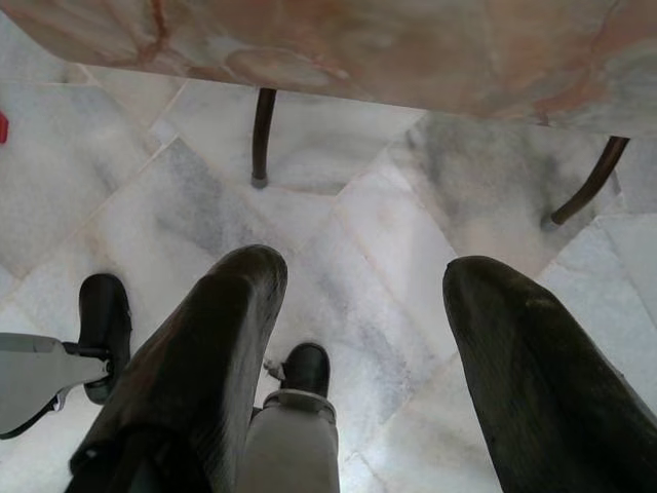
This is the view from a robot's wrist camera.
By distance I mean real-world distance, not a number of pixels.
the spot at pixel 50,367 ↔ the spot at pixel 639,122 distance: 630 millimeters
depth reading for the spot at pixel 364,462: 625 millimeters
the spot at pixel 639,122 depth from viewpoint: 387 millimeters
camera-to-spot at pixel 50,367 distance: 423 millimeters
